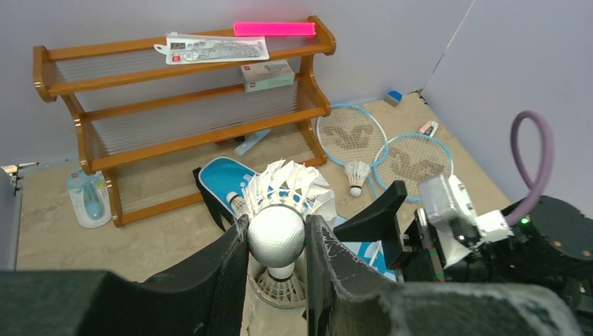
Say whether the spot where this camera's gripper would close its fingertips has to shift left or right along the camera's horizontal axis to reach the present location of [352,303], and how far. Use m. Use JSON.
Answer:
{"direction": "right", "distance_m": 0.017}

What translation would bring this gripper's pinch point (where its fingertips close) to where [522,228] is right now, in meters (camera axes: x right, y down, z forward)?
(0.195, 0.024, 0.103)

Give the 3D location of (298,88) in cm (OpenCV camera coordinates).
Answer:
(-0.7, -19.7, 72.1)

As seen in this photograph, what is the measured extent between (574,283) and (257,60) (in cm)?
51.2

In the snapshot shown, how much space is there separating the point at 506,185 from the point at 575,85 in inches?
11.98

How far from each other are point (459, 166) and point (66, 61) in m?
0.930

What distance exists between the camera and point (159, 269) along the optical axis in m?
0.587

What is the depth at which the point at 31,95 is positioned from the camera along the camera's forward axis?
559 mm

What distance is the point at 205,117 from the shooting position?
2.179 ft

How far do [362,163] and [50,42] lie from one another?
2.223 ft

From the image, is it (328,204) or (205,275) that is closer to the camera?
(205,275)

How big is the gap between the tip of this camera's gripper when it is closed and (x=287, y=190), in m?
0.016

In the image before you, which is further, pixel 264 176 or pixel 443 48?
pixel 443 48

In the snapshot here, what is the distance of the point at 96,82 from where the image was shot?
45.5cm

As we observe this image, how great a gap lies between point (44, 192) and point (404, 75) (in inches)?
39.42

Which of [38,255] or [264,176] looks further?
[38,255]

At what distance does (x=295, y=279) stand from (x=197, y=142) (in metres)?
0.420

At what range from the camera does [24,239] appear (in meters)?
0.586

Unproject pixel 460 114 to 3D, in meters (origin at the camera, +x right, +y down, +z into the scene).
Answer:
(0.502, -0.178, 0.940)

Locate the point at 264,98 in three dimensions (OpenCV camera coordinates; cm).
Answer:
(-8.4, -16.7, 69.3)

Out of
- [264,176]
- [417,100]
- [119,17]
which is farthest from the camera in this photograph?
[417,100]

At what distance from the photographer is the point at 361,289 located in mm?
70

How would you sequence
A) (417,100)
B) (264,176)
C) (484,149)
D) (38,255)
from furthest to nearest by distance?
(417,100) > (484,149) > (38,255) > (264,176)

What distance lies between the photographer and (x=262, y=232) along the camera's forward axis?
0.126 meters

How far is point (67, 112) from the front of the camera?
612 mm

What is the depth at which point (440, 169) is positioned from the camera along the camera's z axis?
802 millimetres

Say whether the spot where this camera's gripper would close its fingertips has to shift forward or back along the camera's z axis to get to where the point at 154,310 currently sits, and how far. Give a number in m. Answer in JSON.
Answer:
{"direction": "back", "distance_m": 0.100}
